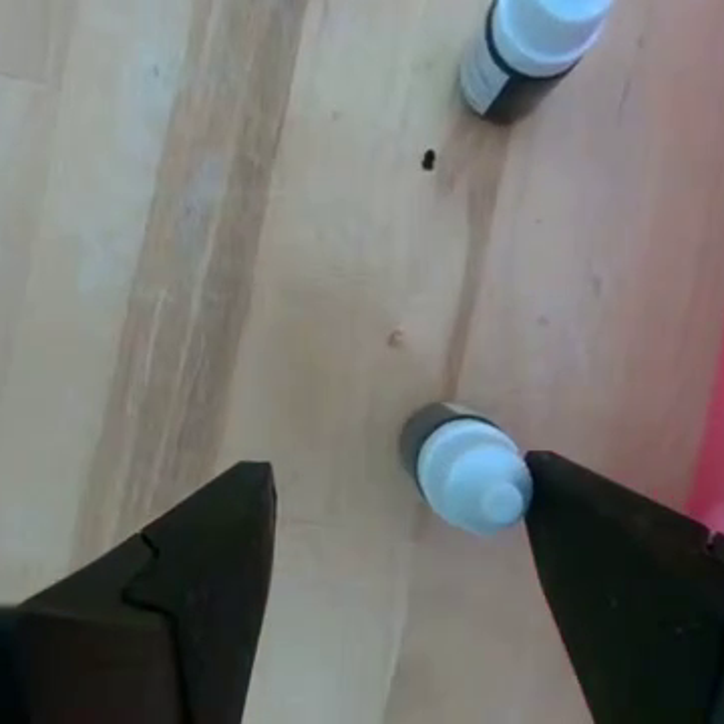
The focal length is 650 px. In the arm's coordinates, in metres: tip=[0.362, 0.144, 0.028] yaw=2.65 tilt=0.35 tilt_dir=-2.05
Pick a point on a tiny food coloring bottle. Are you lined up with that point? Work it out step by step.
Tiny food coloring bottle: pixel (467, 473)
Where the gripper would land: (391, 453)
Gap right in the picture ~ 0.011 m
Gap up in the picture ~ 0.001 m
Picture right, in the arm's axes = (cos(yaw), sin(yaw)) = (cos(2.65), sin(2.65)) = (-0.882, 0.472)
Picture up, in the arm's axes = (-sin(yaw), cos(yaw)) = (-0.472, -0.882)
Move = gap right * picture right + gap up * picture up = 0.011 * (-0.882, 0.472) + 0.001 * (-0.472, -0.882) = (-0.010, 0.004) m
Target = tip + move = (0.362, 0.144) + (-0.010, 0.004) = (0.352, 0.148) m
Length of the move = sqrt((-0.010)**2 + 0.004**2) = 0.011 m
Lined up (within 0.02 m)? 0.011 < 0.02, so yes
